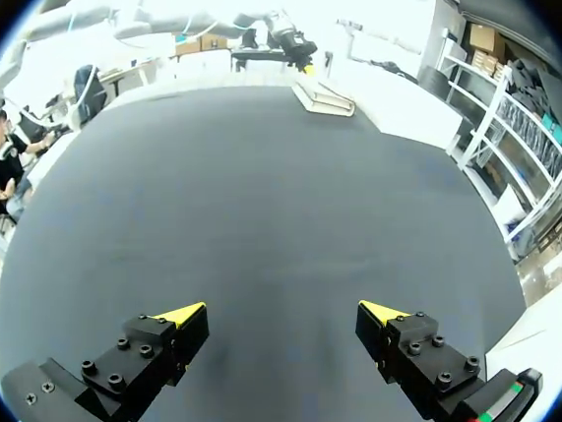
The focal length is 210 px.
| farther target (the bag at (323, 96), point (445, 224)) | the bag at (323, 96) |
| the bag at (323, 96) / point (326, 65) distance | 2613mm |
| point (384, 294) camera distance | 212mm |
